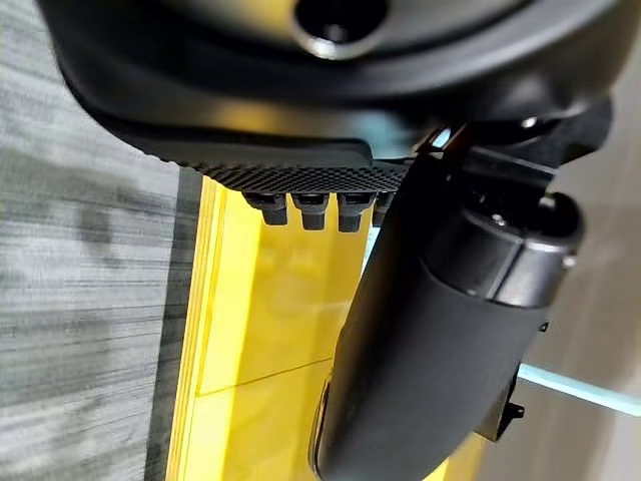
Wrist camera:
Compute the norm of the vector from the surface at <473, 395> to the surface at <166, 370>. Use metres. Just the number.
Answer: 0.748
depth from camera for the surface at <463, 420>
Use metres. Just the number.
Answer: 0.079
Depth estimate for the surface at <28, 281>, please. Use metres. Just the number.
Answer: 0.467
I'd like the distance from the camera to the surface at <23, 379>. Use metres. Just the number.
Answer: 0.481
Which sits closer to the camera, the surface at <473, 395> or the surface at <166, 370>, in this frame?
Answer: surface at <473, 395>
